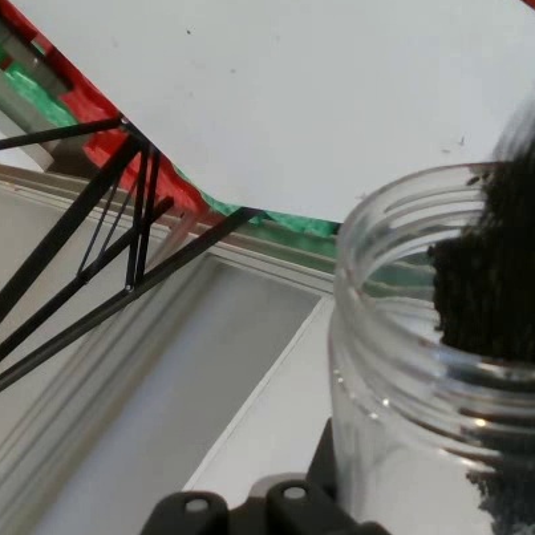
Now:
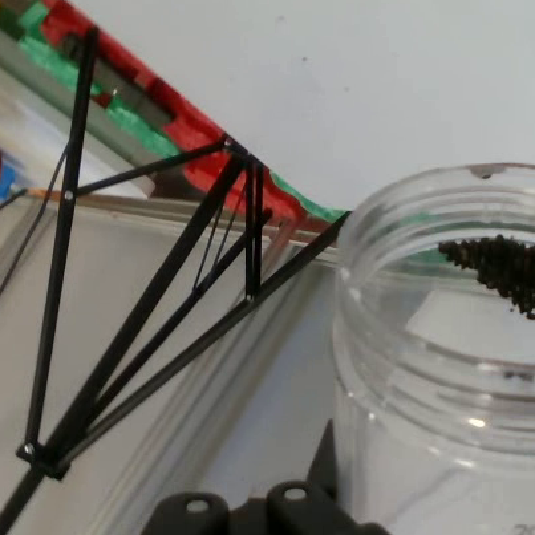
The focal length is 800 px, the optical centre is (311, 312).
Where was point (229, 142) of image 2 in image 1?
[125, 121]
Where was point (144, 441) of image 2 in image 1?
[10, 430]
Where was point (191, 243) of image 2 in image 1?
[77, 222]
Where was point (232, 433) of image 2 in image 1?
[108, 428]
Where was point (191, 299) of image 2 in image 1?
[75, 283]
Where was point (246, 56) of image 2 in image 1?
[130, 23]
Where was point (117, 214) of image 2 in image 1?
[19, 187]
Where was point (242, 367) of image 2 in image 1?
[126, 359]
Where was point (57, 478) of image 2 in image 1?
out of view
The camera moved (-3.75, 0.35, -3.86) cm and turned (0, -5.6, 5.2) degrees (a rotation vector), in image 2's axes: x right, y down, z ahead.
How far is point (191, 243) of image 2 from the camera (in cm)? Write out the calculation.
In image 1: (77, 222)
Lens distortion: small
With the camera's turn undone = (77, 222) rotated by (0, 5.6, -5.2) degrees = (153, 242)
Disparity in x = 153 - 191 = -38 px
Pixels from centre = 153 - 311 = -158 px
Depth = (focal length * move right - pixels from centre * move ahead) / disparity = (800 * (-3.75) - (-158) * (-3.86)) / (-38) = (-3000 - 609.88) / (-38) = -3609.88 / (-38) = 95.0 cm
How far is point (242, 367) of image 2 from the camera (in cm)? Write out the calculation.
In image 1: (126, 359)
Lens distortion: small
With the camera's turn undone = (126, 359) rotated by (0, 5.6, -5.2) degrees = (212, 371)
Disparity in x = 212 - 242 = -30 px
Pixels from centre = 212 - 311 = -99 px
Depth = (focal length * move right - pixels from centre * move ahead) / disparity = (800 * (-3.75) - (-99) * (-3.86)) / (-30) = (-3000 - 382.14) / (-30) = -3382.14 / (-30) = 112.7 cm
